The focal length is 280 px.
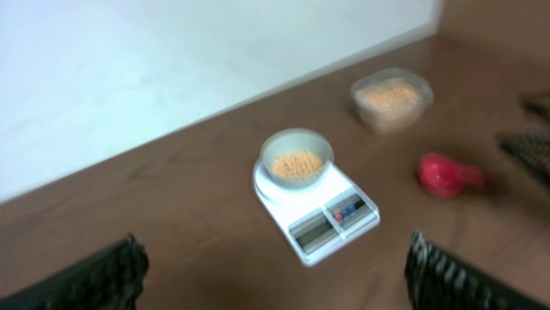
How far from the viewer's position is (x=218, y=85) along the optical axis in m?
0.701

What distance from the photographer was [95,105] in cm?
57.6

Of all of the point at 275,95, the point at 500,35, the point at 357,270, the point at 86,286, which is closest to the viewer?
the point at 86,286

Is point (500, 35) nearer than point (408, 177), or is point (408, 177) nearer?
point (408, 177)

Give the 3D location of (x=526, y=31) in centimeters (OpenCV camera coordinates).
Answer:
(73.0, -36.2, 81.1)

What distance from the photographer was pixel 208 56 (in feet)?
2.109

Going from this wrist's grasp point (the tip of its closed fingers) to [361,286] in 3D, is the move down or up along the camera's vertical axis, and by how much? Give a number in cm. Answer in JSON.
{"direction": "down", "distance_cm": 15.2}

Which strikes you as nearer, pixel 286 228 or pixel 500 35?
pixel 286 228

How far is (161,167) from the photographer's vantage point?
1.925ft

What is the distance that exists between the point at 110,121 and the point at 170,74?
168 mm

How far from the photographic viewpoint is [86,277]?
0.068 metres

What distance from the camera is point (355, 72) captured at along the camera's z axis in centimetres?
83.7

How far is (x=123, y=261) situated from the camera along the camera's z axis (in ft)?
0.275

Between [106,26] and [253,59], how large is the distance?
32.5cm

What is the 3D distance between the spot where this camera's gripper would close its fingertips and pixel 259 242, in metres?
0.373

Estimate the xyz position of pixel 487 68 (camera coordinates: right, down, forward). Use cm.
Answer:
(62.2, -25.6, 81.6)

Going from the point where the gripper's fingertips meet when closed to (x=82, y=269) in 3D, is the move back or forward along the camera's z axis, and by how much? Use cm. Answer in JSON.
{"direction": "back", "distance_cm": 2.7}

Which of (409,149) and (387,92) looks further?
(387,92)

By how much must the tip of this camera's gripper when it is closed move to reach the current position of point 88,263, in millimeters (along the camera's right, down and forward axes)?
(-48, -6, -25)

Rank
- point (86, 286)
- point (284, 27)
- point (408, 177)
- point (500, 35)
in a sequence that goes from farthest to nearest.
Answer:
point (500, 35)
point (284, 27)
point (408, 177)
point (86, 286)

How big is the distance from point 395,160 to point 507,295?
54.1cm

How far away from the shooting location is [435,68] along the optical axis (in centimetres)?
83.3

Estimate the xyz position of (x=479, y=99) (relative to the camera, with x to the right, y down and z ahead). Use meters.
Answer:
(0.518, -0.142, 0.706)

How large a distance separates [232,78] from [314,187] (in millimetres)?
380

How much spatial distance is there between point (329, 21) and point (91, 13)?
0.564m

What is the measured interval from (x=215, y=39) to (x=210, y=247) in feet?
1.475

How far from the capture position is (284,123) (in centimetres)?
67.4
